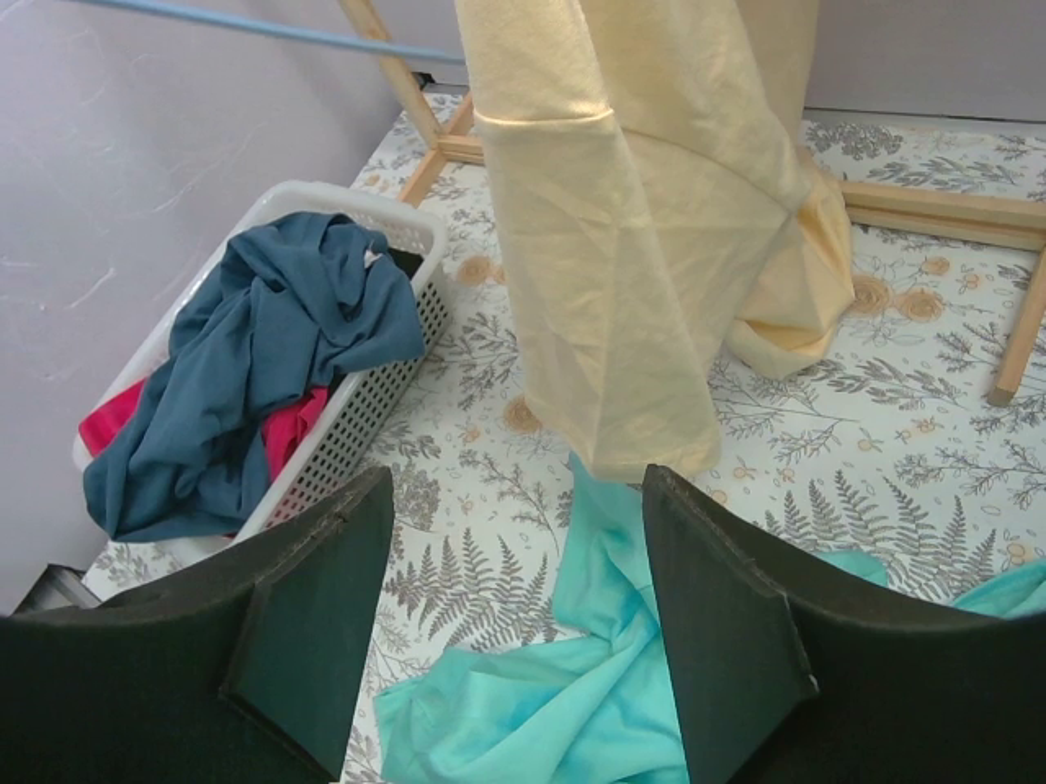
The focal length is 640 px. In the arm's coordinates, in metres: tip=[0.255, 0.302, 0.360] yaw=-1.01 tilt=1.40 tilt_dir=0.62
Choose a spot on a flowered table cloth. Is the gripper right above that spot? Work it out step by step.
Flowered table cloth: at (876, 453)
Where the gripper would land: (705, 666)
Offset right in the picture ~ 0.137 m
Offset up in the picture ~ 0.134 m
Picture right, in the arm's axes = (cos(yaw), sin(yaw)) = (cos(-1.01), sin(-1.01)) = (0.532, -0.847)
Picture up, in the arm's axes = (-sin(yaw), cos(yaw)) = (0.847, 0.532)
Move = offset right * picture right + offset up * picture up = 0.137 * (0.532, -0.847) + 0.134 * (0.847, 0.532) = (0.186, -0.045) m
Target = tip + move = (0.255, 0.302) + (0.186, -0.045) = (0.441, 0.257) m
Length of the move = sqrt(0.186**2 + (-0.045)**2) = 0.191 m
Lined up (within 0.02 m)? 0.191 >= 0.02, so no
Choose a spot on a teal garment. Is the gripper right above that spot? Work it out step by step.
Teal garment: at (564, 711)
Where the gripper would land: (705, 666)
Offset right in the picture ~ -0.079 m
Offset up in the picture ~ -0.028 m
Picture right, in the arm's axes = (cos(yaw), sin(yaw)) = (cos(-1.01), sin(-1.01)) = (0.532, -0.847)
Picture up, in the arm's axes = (-sin(yaw), cos(yaw)) = (0.847, 0.532)
Move = offset right * picture right + offset up * picture up = -0.079 * (0.532, -0.847) + (-0.028) * (0.847, 0.532) = (-0.066, 0.052) m
Target = tip + move = (0.255, 0.302) + (-0.066, 0.052) = (0.189, 0.354) m
Length of the move = sqrt((-0.066)**2 + 0.052**2) = 0.084 m
Lined up (within 0.02 m)? 0.084 >= 0.02, so no
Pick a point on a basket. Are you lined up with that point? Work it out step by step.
Basket: at (324, 458)
Where the gripper would land: (705, 666)
Offset right in the picture ~ -0.278 m
Offset up in the picture ~ 0.165 m
Picture right, in the arm's axes = (cos(yaw), sin(yaw)) = (cos(-1.01), sin(-1.01)) = (0.532, -0.847)
Picture up, in the arm's axes = (-sin(yaw), cos(yaw)) = (0.847, 0.532)
Move = offset right * picture right + offset up * picture up = -0.278 * (0.532, -0.847) + 0.165 * (0.847, 0.532) = (-0.008, 0.323) m
Target = tip + move = (0.255, 0.302) + (-0.008, 0.323) = (0.247, 0.625) m
Length of the move = sqrt((-0.008)**2 + 0.323**2) = 0.323 m
Lined up (within 0.02 m)? 0.323 >= 0.02, so no
